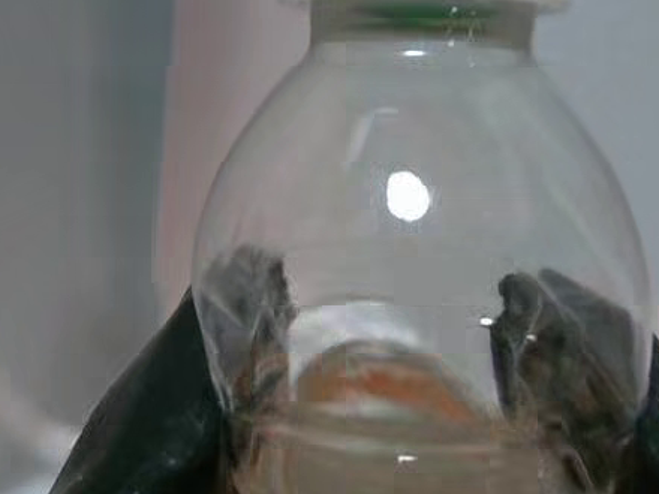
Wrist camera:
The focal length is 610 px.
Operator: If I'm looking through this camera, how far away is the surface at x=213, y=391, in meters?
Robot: 0.065 meters
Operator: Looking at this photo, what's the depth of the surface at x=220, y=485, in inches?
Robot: 2.6 inches
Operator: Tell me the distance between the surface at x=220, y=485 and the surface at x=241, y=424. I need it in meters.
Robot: 0.010 meters
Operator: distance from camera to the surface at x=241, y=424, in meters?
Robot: 0.060 meters
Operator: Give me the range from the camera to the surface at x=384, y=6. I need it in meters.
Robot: 0.064 meters
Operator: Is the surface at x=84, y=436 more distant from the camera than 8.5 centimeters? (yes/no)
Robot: no
